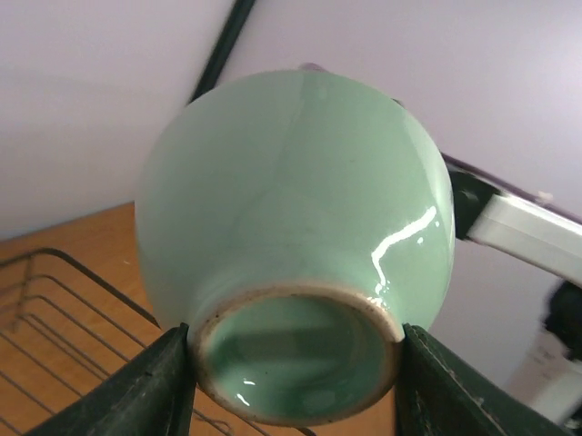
depth from camera for the spot at pixel [189, 351]
In m, please. Digits only.

0.086

Out of the spot at pixel [295, 380] and the spot at pixel [526, 257], which one is the farther away?

spot at pixel [526, 257]

Straight-line distance, the spot at pixel [323, 356] to the spot at pixel [374, 132]? In m, please. Digits only.

0.062

Depth to the spot at pixel [430, 59], please. In m, please. Digits only.

0.666

Is the spot at pixel [522, 113] more distant from the camera than 0.28 m?

Yes.

Find the depth of the spot at pixel [374, 132]. In m, please. Digits only.

0.098

What distance separates the spot at pixel [323, 356] from the camera? In m, please. Digits only.

0.094

